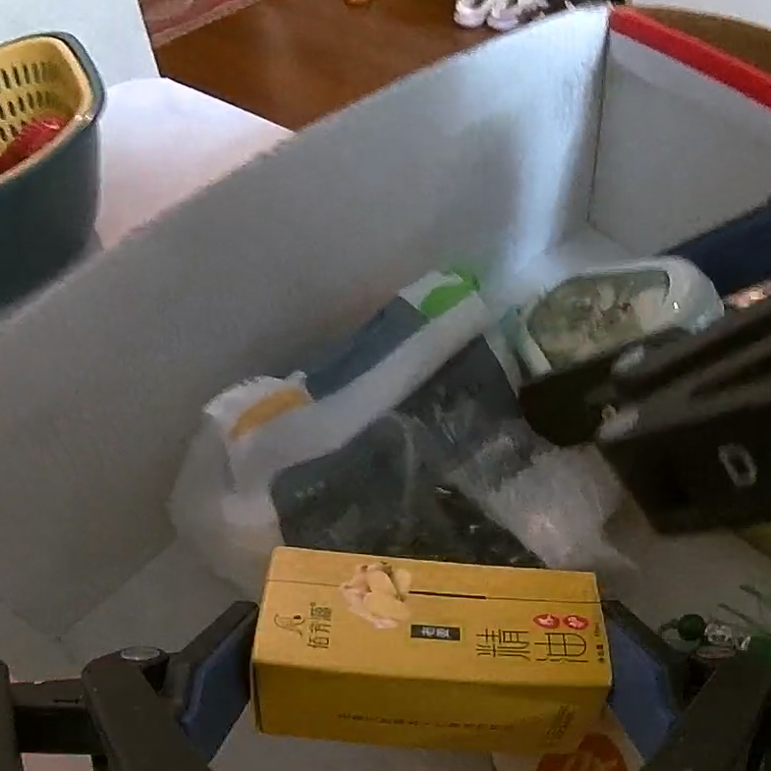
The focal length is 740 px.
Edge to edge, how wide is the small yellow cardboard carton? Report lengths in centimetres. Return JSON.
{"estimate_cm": 3.5}
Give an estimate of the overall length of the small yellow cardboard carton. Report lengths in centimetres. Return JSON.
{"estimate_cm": 6.3}
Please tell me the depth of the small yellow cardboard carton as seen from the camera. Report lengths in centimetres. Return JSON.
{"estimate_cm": 12.4}
